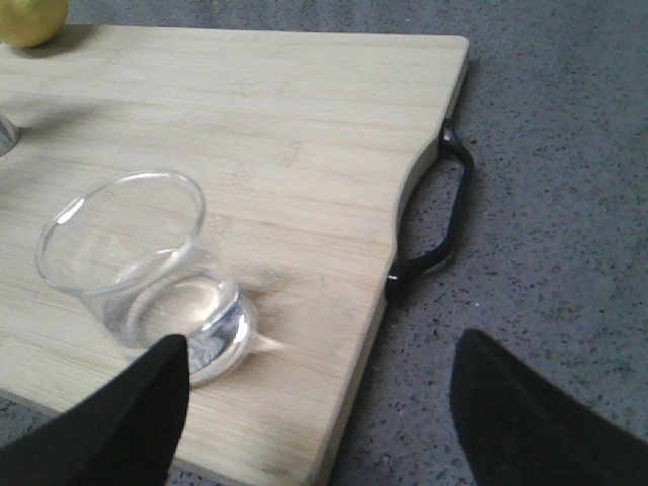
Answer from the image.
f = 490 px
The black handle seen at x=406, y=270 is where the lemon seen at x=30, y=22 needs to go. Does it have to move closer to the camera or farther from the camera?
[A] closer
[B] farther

[A]

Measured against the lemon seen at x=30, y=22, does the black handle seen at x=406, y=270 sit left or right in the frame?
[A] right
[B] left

[A]

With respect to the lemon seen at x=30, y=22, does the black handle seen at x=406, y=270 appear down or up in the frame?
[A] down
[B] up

[A]

